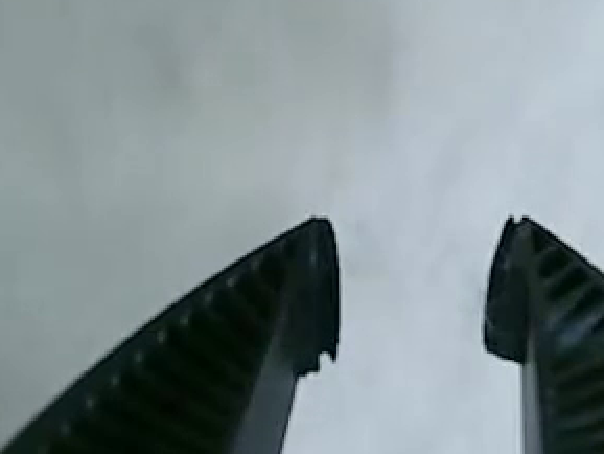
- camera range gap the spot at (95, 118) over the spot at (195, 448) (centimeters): 6
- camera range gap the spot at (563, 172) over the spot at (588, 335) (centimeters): 6
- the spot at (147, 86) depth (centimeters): 15
